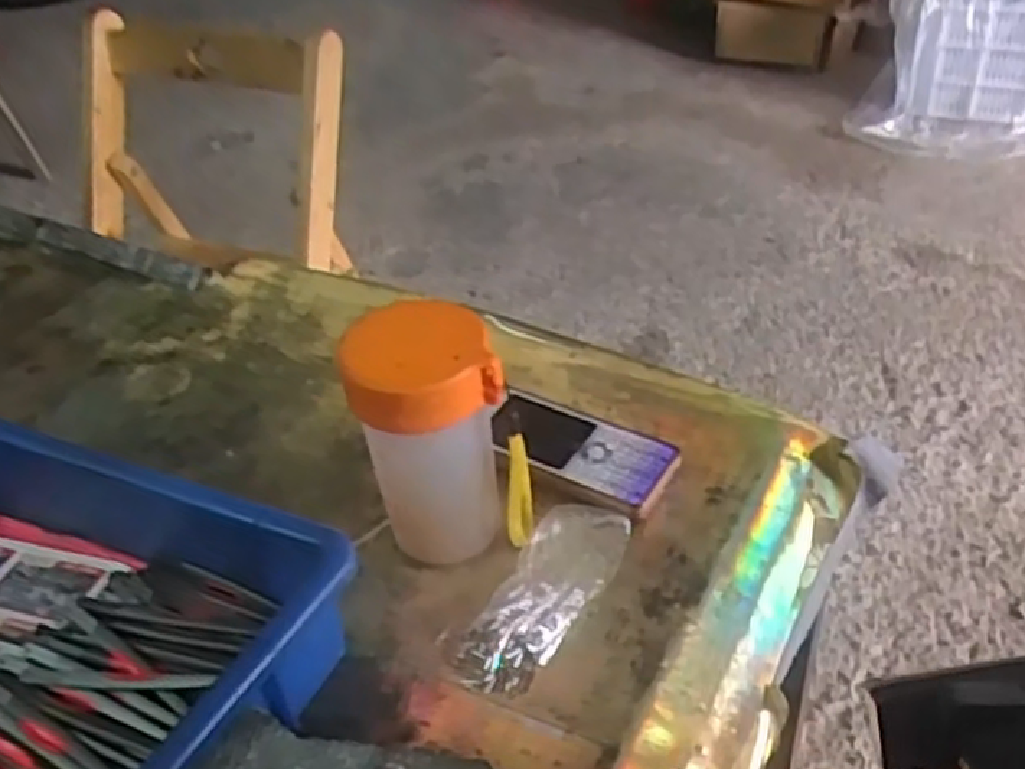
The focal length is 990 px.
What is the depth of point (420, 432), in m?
0.47
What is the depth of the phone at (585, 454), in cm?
57.7
